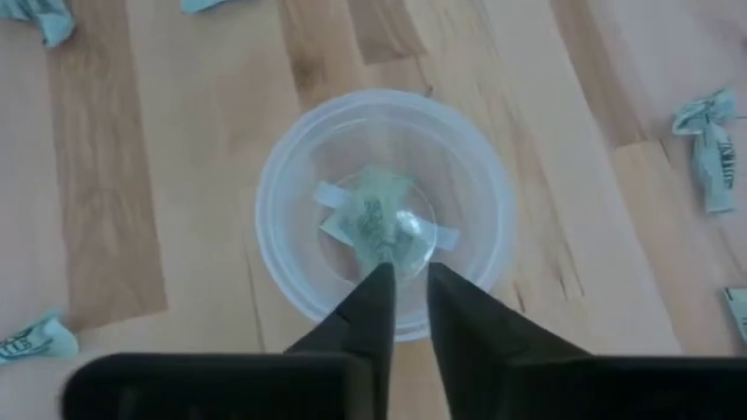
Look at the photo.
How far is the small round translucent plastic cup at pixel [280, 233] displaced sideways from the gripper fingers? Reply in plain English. 5.0 centimeters to the left, roughly.
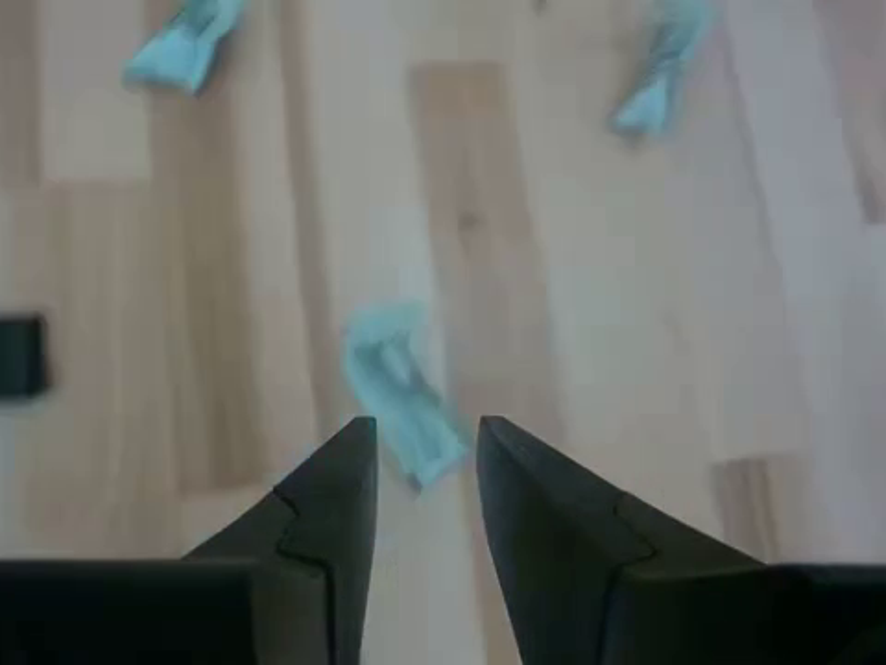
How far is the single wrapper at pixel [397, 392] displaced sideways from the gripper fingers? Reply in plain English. 0.3 centimeters to the left, roughly.
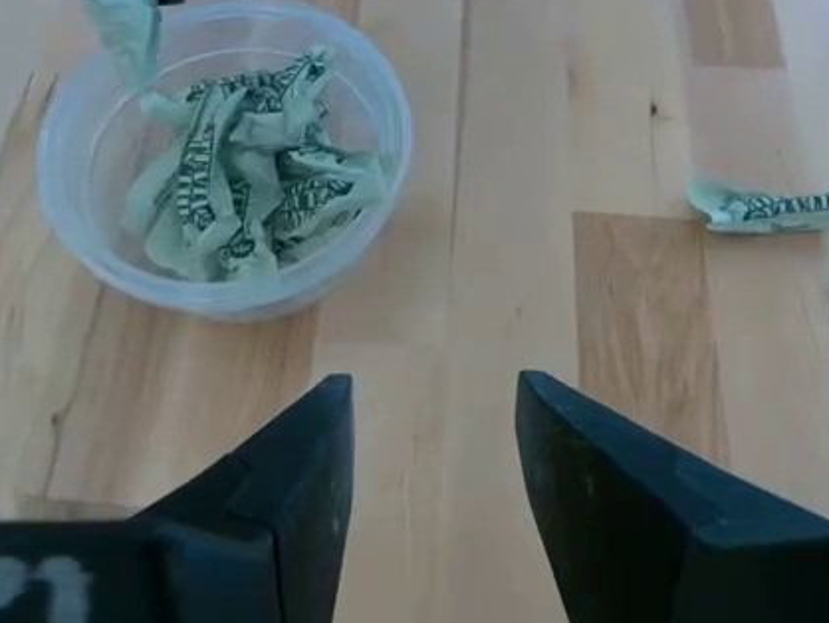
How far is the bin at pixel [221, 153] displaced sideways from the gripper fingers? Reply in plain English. 5.8 centimeters to the left, roughly.
